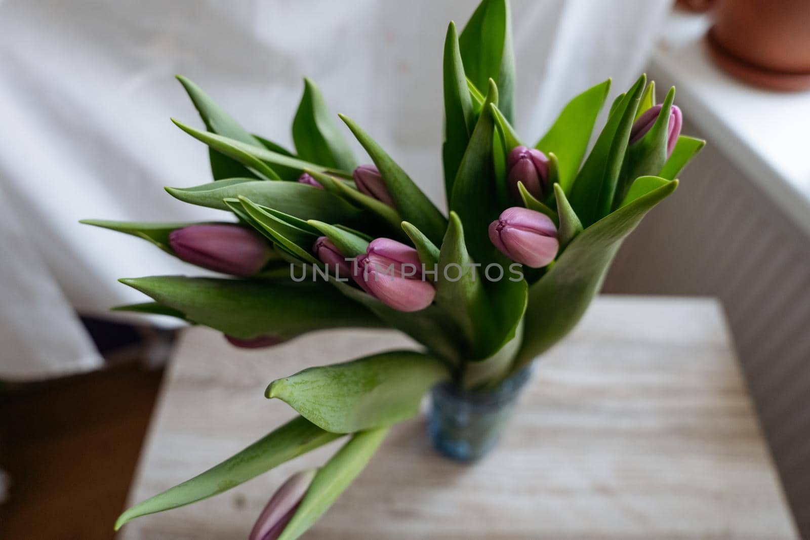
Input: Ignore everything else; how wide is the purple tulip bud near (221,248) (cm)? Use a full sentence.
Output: The real-world width of the purple tulip bud near (221,248) is close to 2.6 cm.
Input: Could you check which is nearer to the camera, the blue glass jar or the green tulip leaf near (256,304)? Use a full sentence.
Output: Comparing the blue glass jar and the green tulip leaf near (256,304), the smaller distance from the camera belongs to the green tulip leaf.
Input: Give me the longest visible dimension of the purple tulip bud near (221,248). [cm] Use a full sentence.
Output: The true length of the purple tulip bud near (221,248), not its pixel size, is 5.5 cm.
